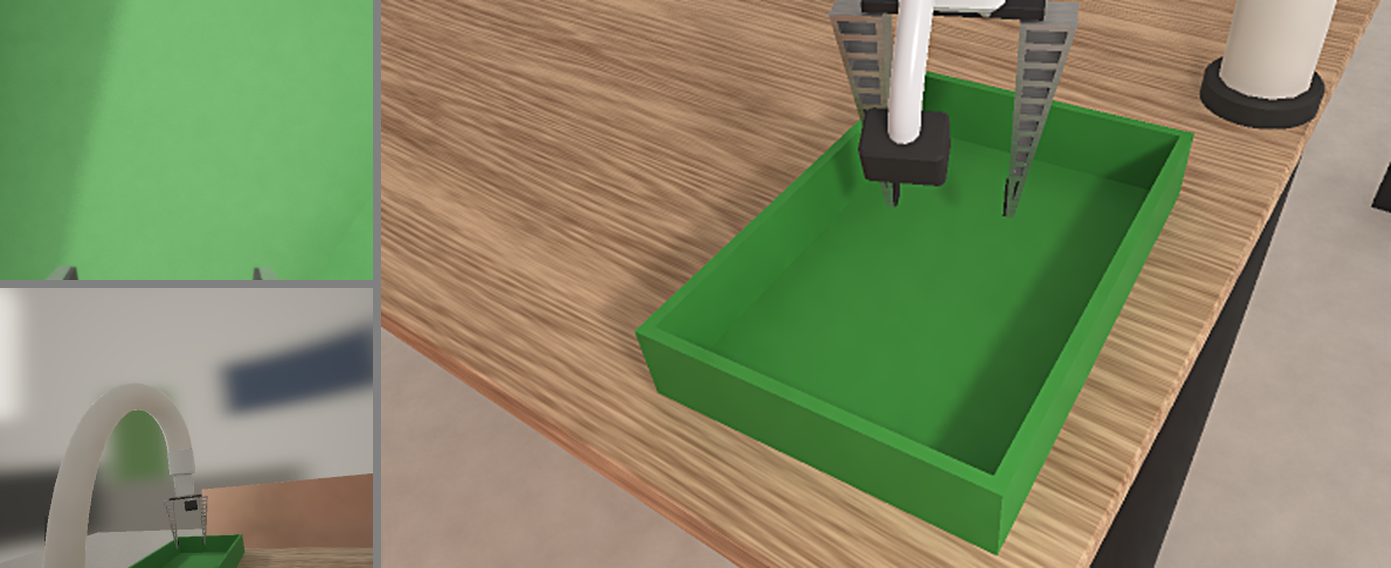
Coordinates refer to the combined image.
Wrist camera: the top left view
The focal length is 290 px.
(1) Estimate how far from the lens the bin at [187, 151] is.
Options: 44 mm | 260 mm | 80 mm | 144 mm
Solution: 144 mm
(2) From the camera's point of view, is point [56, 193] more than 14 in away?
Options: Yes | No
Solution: No
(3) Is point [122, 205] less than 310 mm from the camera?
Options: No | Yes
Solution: Yes
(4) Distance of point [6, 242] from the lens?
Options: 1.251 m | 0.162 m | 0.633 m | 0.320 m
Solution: 0.162 m
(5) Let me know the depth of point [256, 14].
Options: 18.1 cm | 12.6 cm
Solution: 12.6 cm
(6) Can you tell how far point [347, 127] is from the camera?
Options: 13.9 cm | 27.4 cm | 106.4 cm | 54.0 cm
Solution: 13.9 cm
